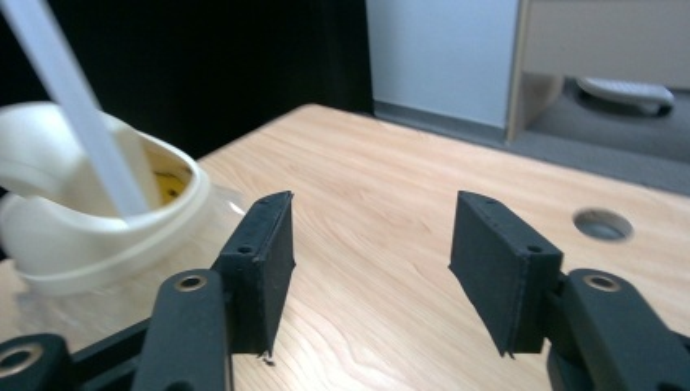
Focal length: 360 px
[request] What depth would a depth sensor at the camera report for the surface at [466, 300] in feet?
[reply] 1.0
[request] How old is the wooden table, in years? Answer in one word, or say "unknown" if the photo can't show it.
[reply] Unknown
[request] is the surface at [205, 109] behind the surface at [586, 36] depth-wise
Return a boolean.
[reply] true
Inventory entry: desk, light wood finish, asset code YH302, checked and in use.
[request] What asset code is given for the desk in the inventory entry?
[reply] The desk's asset code is YH302.
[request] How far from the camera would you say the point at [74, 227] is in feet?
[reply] 0.7
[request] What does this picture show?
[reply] A black two-fingered gripper is held open over a light wood-grain tabletop, with a cream-coloured container on the left and a round hole in the table on the right.
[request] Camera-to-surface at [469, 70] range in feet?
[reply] 5.0
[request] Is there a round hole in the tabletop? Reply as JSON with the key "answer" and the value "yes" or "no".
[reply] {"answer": "yes"}
